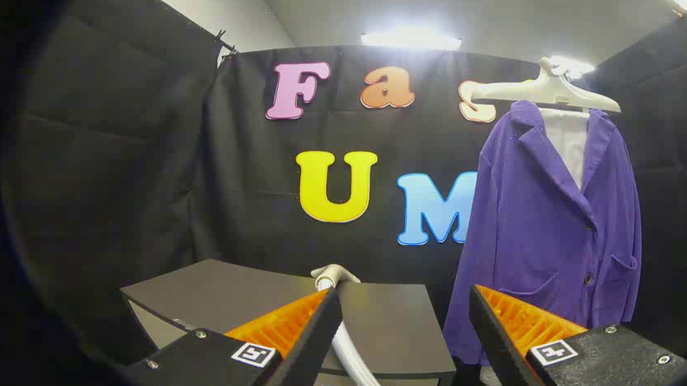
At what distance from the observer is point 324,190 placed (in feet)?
3.443

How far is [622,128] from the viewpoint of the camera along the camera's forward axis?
0.594m

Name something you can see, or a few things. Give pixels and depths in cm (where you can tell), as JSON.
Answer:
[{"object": "pale nozzle", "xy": [335, 274], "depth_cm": 52.3}, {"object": "grey cabinet", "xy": [396, 330], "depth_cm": 33.8}, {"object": "purple jacket", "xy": [552, 224], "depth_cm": 37.5}, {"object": "pale hanger", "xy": [548, 90]}]

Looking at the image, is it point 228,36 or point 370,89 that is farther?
point 228,36

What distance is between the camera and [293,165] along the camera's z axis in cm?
106.6

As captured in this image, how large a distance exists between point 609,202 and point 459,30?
2.771m

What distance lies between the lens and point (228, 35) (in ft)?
4.431

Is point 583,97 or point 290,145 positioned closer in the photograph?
point 583,97

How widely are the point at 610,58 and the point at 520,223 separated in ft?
3.694

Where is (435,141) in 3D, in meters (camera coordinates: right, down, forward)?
(0.363, -0.237, 1.007)

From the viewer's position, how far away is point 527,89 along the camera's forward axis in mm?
426

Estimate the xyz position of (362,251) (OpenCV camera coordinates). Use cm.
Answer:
(6.6, 25.4, 100.1)

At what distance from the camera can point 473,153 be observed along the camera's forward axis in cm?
96.9

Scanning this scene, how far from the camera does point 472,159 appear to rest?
38.06 inches

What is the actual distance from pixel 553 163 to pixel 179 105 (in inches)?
50.08

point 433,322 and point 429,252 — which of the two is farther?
point 429,252

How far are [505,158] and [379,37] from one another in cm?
283.6

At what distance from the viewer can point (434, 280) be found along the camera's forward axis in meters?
0.931
